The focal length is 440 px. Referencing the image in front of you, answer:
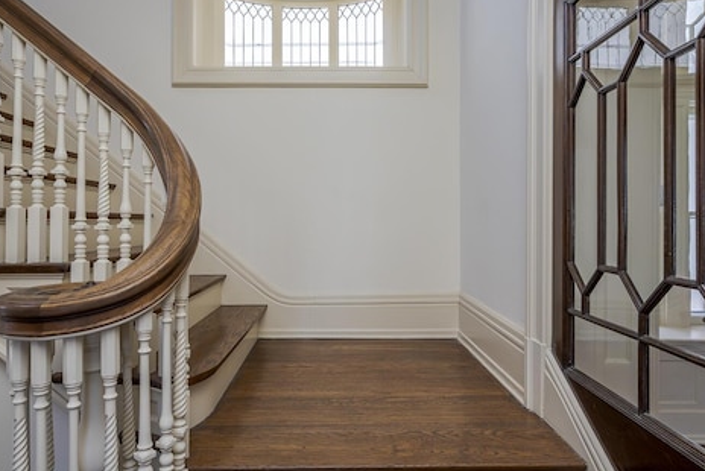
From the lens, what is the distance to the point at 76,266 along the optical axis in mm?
1337

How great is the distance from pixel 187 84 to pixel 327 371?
1734 mm

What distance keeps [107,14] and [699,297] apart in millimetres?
2925

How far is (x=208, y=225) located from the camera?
2.46 meters

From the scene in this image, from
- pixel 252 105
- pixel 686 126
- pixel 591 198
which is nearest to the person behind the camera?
pixel 686 126

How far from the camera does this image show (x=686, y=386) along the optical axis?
94 cm

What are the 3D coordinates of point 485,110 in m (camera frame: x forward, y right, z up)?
(1.99, 0.60, 0.57)

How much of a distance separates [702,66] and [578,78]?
1.43 ft

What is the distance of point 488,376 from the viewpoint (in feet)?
6.07

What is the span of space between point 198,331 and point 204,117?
1.24 m

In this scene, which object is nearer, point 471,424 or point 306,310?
point 471,424

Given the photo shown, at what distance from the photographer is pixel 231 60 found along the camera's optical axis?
2650 mm

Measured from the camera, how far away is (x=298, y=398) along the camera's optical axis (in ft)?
5.22

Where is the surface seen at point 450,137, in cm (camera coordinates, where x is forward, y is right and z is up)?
(248, 56, 56)

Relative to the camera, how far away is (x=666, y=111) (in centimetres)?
96

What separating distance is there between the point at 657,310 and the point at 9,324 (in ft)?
4.51

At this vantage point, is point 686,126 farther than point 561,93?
No

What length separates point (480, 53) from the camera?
204cm

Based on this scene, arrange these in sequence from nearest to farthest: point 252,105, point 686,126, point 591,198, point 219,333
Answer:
point 686,126 → point 591,198 → point 219,333 → point 252,105

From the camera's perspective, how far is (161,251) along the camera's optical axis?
1006 mm

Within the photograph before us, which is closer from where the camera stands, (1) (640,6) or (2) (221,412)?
(1) (640,6)

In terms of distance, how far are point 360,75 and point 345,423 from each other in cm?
181

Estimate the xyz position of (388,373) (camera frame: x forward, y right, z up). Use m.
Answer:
(1.88, 0.15, -0.58)
